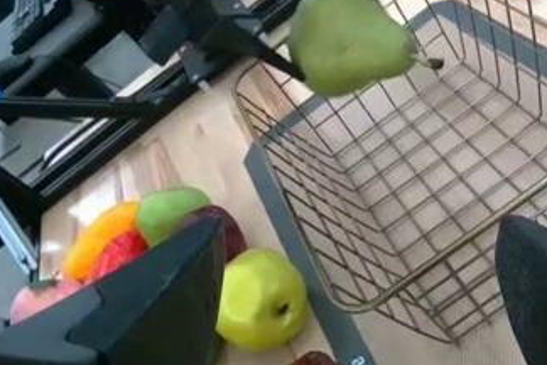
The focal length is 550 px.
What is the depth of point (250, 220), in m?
0.545
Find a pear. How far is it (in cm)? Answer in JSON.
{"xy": [352, 48], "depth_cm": 35.4}
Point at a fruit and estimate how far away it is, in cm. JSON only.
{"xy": [262, 301], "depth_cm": 40.2}
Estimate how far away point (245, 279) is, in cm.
41.3
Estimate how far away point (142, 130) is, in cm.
80.2
